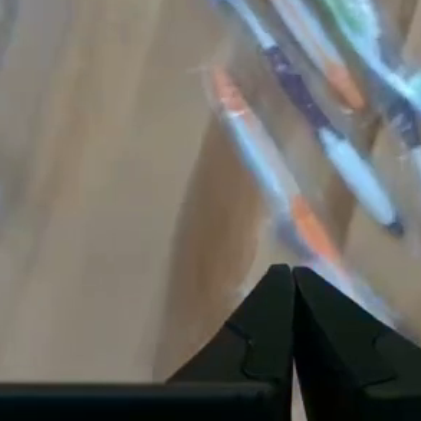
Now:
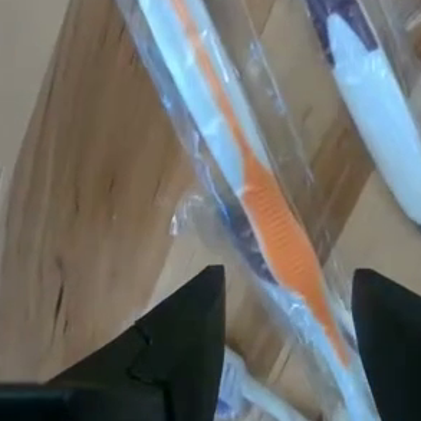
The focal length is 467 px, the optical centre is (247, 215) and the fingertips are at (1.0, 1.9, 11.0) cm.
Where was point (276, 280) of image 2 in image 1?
[318, 258]
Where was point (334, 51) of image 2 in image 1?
[323, 142]
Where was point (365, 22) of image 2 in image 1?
[337, 129]
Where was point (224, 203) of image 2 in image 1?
[283, 219]
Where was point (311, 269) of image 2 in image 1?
[334, 254]
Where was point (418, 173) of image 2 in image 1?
[379, 198]
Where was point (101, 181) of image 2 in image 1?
[221, 217]
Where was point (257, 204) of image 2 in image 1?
[300, 218]
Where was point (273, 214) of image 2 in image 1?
[309, 222]
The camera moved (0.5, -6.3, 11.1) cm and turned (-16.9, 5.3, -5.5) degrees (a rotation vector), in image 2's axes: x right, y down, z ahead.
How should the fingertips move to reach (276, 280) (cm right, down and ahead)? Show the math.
In image 1: (318, 258)
Lens distortion: small
Corrected for the turn = (318, 258) rotated by (16.9, -5.3, 5.5) degrees = (277, 124)
Shift in y = 124 − 280 = -156 px
Pixels from centre = 124 − 215 = -91 px
Depth = (focal length × move down − pixels from centre × move ahead) ÷ shift = (467 × (-6.3) − (-91) × 11.1) ÷ (-156) = (-2942.1 − (-1010.1)) ÷ (-156) = -1932 ÷ (-156) = 12.4 cm
Right of the camera = (x − centre x) × depth ÷ focal length = (276 − 247) × 12.4 ÷ 467 = 0.8 cm
Down from the camera = (y − centre y) × depth ÷ focal length = (280 − 215) × 12.4 ÷ 467 = 1.7 cm
From the fingertips = (right, down, depth) − fingertips = (0.8, 1.7, 12.4) − (1.0, 1.9, 11.0) = (-0.2, -0.2, 1.4) cm
Between the fingers? maybe
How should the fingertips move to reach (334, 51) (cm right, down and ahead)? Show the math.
In image 1: (323, 142)
Lens distortion: small
Corrected for the turn = (323, 142) rotated by (16.9, -5.3, 5.5) degrees = (298, -2)
Shift in y = -2 − 51 = -53 px
Pixels from centre = -2 − 215 = -217 px
Depth = (focal length × move down − pixels from centre × move ahead) ÷ shift = (467 × (-6.3) − (-217) × 11.1) ÷ (-53) = (-2942.1 − (-2408.7)) ÷ (-53) = -533.4 ÷ (-53) = 10.1 cm
Right of the camera = (x − centre x) × depth ÷ focal length = (334 − 247) × 10.1 ÷ 467 = 1.9 cm
Down from the camera = (y − centre y) × depth ÷ focal length = (51 − 215) × 10.1 ÷ 467 = -3.5 cm
From the fingertips = (right, down, depth) − fingertips = (1.9, -3.5, 10.1) − (1.0, 1.9, 11.0) = (0.9, -5.4, -0.9) cm
Between the fingers? no
